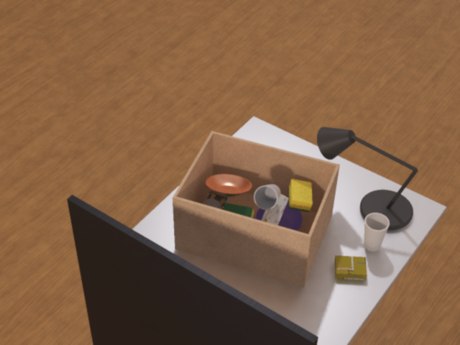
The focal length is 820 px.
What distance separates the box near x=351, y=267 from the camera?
about 2.37 m
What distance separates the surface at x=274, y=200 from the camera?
about 2.39 m
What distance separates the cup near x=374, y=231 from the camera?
about 2.37 m
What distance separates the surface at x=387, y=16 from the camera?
about 4.90 m
